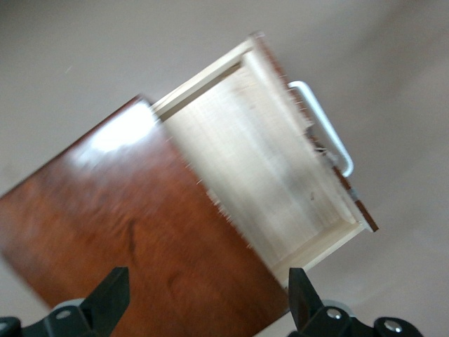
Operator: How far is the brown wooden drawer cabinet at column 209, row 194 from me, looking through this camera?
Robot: 0.338 metres
